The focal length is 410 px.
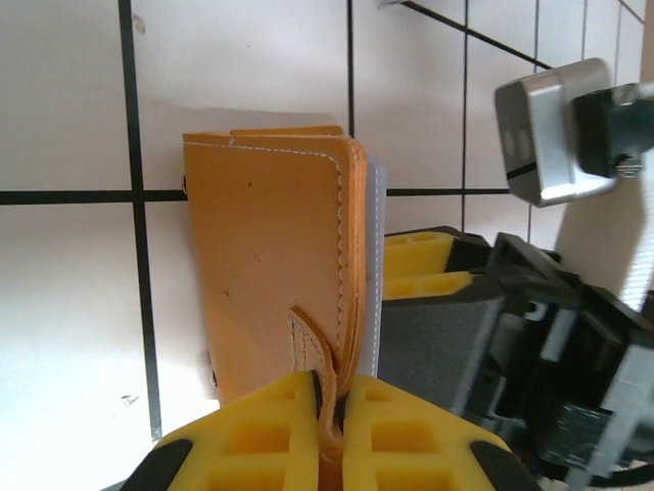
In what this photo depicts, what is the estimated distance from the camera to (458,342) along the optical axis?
0.115 meters

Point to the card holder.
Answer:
(271, 266)

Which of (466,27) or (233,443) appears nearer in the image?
(233,443)

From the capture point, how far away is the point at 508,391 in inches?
5.06

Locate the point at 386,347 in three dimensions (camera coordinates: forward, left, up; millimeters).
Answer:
(117, -18, -29)

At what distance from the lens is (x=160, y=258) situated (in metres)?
0.143

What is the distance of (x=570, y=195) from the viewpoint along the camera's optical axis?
12.4 cm

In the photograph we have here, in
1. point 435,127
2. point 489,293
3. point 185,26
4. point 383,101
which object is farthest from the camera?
point 435,127

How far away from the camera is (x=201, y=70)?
0.146 m

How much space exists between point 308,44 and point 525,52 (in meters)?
0.212

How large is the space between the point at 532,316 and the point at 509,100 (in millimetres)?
72

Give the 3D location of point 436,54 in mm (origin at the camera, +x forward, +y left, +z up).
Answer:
(234, -65, 112)

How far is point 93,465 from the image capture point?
0.134 m

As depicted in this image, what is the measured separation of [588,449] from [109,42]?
184 millimetres

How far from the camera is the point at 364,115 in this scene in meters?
0.201

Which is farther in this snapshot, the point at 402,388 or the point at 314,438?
the point at 402,388

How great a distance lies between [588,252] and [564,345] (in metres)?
0.041

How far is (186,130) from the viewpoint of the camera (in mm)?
145
